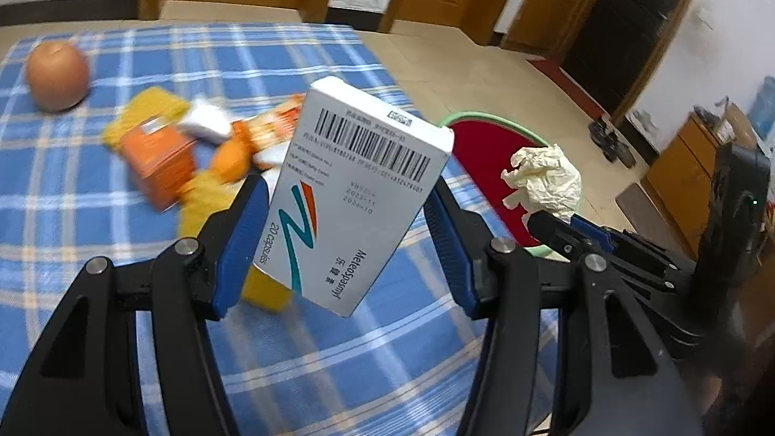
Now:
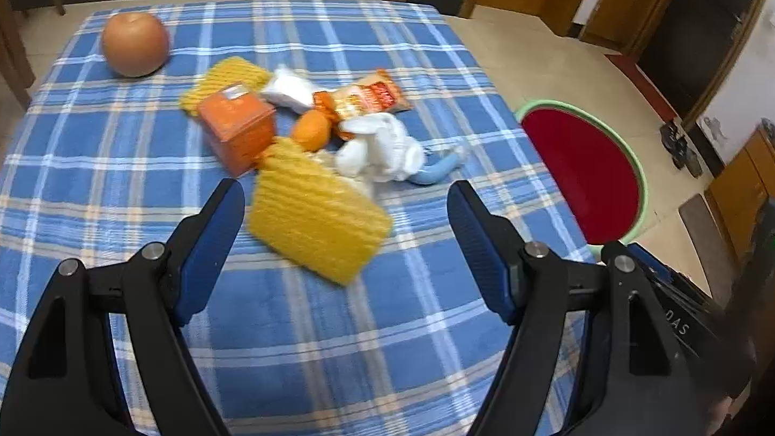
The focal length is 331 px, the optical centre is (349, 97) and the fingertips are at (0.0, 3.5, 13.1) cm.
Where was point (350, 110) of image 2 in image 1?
[267, 138]
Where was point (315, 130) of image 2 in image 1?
[234, 160]
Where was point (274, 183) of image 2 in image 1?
[198, 216]
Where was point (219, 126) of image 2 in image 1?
[141, 160]
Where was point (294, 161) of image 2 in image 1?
[215, 193]
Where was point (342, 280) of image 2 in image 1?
[276, 307]
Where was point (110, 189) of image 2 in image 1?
[43, 229]
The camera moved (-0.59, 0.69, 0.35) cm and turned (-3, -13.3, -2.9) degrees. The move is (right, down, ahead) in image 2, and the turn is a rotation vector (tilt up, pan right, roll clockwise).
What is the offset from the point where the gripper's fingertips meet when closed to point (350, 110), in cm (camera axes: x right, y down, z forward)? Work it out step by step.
In image 1: (267, 138)
Lens distortion: small
With the camera's turn undone = (267, 138) rotated by (3, 13.3, 2.9) degrees = (344, 117)
Disparity in y = 117 - 110 = 7 px, too small to triangulate
Estimated depth: about 26.4 cm
Right of the camera = (x - centre x) * depth / focal length = (350 - 349) * 26.4 / 331 = 0.1 cm
Down from the camera = (y - centre y) * depth / focal length = (110 - 97) * 26.4 / 331 = 1.0 cm
Offset = (right, down, depth) - fingertips = (0.1, 1.0, 26.4) - (0.0, 3.5, 13.1) = (0.1, -2.5, 13.3) cm
Between the fingers? no
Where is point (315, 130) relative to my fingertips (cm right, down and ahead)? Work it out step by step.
In image 1: (234, 160)
Lens distortion: small
With the camera's turn undone = (234, 160) rotated by (3, 13.3, 2.9) degrees = (313, 136)
Disparity in y = 136 - 130 = 6 px, too small to triangulate
Estimated depth: about 23.0 cm
Right of the camera = (x - centre x) * depth / focal length = (315 - 349) * 23.0 / 331 = -2.4 cm
Down from the camera = (y - centre y) * depth / focal length = (130 - 97) * 23.0 / 331 = 2.3 cm
Offset = (right, down, depth) - fingertips = (-2.4, 2.3, 23.0) - (0.0, 3.5, 13.1) = (-2.4, -1.2, 9.9) cm
Between the fingers? no
